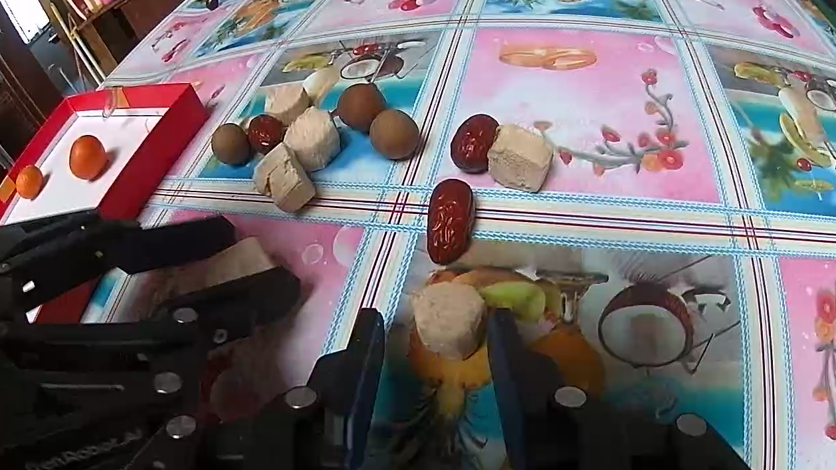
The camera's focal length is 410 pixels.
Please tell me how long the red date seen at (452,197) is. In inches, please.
My estimate is 1.2 in.
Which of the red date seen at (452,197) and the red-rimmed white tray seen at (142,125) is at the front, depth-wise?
The red date, by the look of it.
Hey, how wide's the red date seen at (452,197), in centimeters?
I'd put it at 1.6 cm.
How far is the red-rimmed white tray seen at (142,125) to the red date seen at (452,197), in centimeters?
Roughly 27.5 cm in a straight line.
